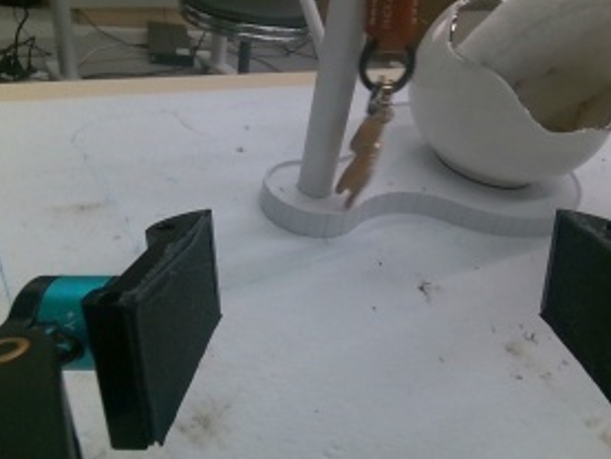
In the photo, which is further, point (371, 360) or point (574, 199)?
point (574, 199)

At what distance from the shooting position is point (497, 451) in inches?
6.73

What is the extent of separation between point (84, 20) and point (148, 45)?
36.0 centimetres

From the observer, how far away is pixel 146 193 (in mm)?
264

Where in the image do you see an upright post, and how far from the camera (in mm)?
(336, 80), 230 mm

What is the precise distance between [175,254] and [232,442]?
0.100 meters

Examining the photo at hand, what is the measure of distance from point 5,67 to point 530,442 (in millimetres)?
1974

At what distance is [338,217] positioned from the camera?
25.8 centimetres

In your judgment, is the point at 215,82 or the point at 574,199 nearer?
the point at 574,199

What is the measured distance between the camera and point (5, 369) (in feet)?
0.205

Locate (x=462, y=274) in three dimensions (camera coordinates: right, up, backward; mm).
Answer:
(85, -25, -254)

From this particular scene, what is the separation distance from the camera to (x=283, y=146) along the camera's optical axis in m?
0.336

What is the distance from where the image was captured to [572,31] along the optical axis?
23.9 centimetres

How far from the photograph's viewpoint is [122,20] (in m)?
2.229

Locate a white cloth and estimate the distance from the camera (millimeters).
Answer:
(561,31), 239 millimeters

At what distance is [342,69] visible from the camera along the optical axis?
0.227 meters

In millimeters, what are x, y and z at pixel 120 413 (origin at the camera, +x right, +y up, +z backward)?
(-28, -28, -75)

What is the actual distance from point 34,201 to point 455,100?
0.756 ft

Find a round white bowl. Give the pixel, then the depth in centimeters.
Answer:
(510, 126), 26.1 centimeters

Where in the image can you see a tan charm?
(365,159)
